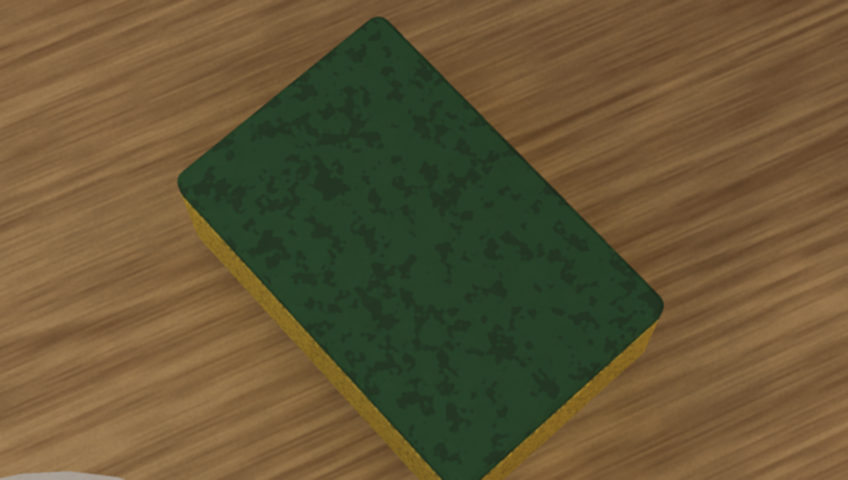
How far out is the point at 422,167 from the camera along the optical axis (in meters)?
0.369

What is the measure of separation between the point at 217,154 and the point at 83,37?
6.8 cm

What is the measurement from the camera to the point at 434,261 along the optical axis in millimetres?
362

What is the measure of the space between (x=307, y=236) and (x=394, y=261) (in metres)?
0.019

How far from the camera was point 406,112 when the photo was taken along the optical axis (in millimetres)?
373

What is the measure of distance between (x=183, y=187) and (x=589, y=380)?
0.095m

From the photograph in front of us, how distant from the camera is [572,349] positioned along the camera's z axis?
35.6 cm

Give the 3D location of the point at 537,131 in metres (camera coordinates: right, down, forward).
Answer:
(0.027, -0.026, 0.409)

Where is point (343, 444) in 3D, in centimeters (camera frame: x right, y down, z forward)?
(-1.8, 4.6, 38.5)

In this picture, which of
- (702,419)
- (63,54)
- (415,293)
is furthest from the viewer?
(63,54)

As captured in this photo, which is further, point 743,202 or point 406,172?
point 743,202

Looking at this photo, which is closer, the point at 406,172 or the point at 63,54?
the point at 406,172

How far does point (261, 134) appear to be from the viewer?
1.219 feet

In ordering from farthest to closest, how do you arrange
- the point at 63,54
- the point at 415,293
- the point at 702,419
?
the point at 63,54
the point at 702,419
the point at 415,293

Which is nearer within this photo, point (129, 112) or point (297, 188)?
point (297, 188)

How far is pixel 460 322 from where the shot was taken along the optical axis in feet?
1.175

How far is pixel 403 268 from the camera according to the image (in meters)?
0.362

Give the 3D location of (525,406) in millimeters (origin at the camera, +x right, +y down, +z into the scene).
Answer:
(21, 34, 353)

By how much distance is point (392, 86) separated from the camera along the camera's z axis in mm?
375

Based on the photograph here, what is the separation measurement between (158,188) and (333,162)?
0.182 feet

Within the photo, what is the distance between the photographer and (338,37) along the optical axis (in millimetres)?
417

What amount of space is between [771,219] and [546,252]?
68 millimetres

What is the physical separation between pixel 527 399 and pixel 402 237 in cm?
4.3
